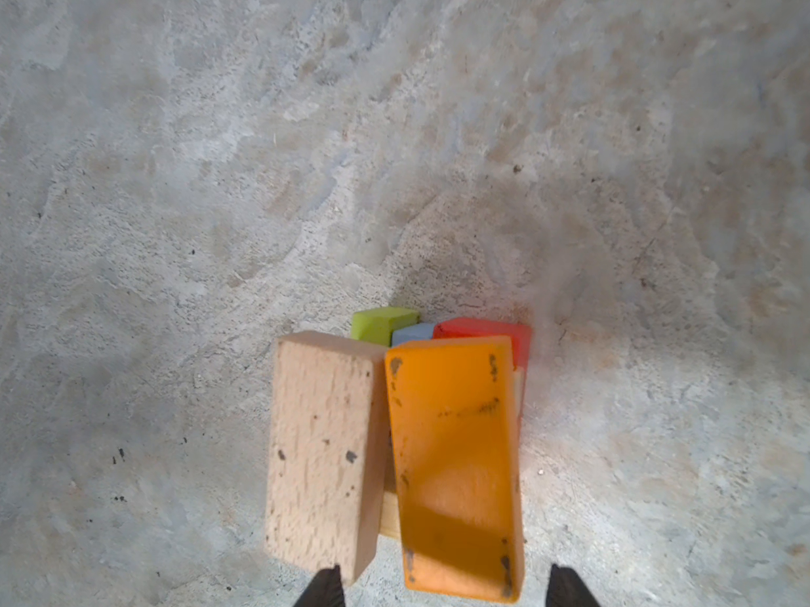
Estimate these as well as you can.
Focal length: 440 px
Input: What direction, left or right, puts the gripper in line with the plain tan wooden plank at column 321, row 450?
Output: Left.
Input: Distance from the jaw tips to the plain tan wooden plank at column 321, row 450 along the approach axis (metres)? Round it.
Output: 0.03 metres.
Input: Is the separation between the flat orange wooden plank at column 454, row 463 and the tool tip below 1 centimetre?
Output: No.
